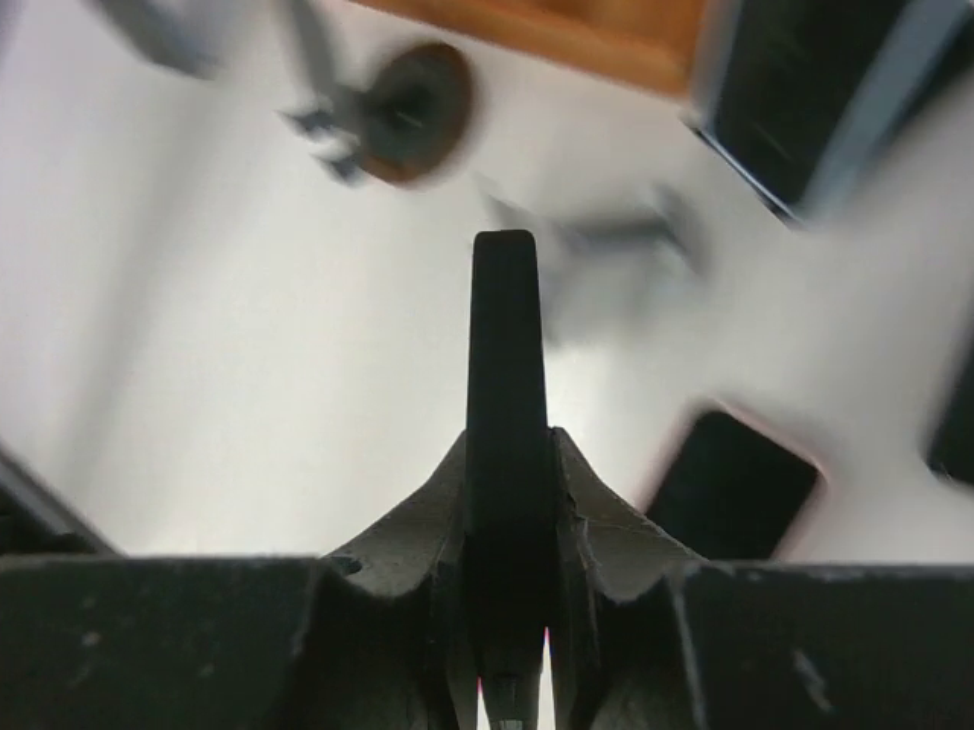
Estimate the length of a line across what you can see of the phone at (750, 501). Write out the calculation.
Actual span ≈ 6.3 cm
Opposite edges: (676, 454), (793, 529)
Span in the image = √((793 − 676)² + (529 − 454)²) = 139 px
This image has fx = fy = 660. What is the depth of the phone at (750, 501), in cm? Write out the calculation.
Depth = focal length × actual span / span in the image = 660 × 6.3 / 139 = 29.9 cm
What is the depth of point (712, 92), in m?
0.289
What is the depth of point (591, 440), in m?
0.355
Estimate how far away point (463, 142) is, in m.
0.398
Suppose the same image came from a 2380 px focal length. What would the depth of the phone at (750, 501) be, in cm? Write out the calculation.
Depth = focal length × actual span / span in the image = 2380 × 6.3 / 139 = 107.9 cm
